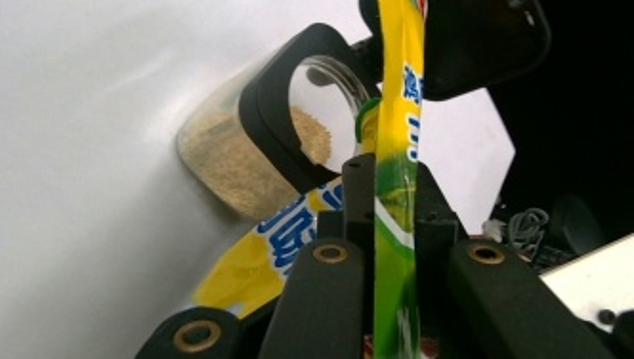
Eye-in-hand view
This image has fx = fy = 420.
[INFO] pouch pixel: (394, 270)
